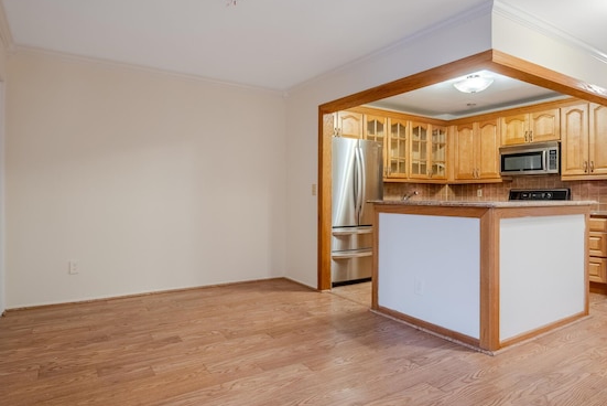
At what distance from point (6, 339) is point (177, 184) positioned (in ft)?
6.65

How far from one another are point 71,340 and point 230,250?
79.9 inches

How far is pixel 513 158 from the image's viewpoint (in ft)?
16.9

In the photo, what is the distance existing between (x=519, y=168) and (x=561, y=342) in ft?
9.41

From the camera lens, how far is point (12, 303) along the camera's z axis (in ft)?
10.9

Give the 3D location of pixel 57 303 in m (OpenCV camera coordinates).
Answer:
(-2.33, 0.96, 3.51)

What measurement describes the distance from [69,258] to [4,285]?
54cm

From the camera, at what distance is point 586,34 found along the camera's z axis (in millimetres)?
3121

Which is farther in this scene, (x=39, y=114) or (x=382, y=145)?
(x=382, y=145)

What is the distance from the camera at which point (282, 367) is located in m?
2.34

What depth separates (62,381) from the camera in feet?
6.92

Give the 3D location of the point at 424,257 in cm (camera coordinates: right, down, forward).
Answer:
(96, 43, 305)

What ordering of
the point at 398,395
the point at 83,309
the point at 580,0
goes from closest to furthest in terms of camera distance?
1. the point at 398,395
2. the point at 580,0
3. the point at 83,309

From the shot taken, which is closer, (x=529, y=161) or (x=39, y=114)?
(x=39, y=114)

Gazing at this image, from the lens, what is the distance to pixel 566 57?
3.19 metres

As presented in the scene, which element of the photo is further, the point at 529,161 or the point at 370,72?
the point at 529,161

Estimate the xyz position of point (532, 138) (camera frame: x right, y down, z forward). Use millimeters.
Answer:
(2991, -843, 5053)

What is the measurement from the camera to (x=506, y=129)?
5.34m

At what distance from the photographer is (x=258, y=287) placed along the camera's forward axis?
438 cm

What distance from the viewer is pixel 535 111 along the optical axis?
504 cm

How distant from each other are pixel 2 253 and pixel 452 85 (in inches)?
193

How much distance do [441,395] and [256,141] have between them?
3432mm

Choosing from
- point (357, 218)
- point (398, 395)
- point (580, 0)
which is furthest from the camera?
point (357, 218)
